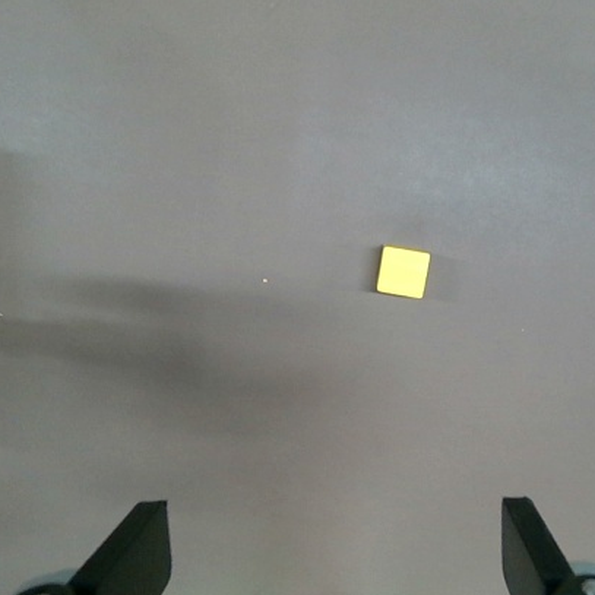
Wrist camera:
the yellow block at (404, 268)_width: 4.8 centimetres
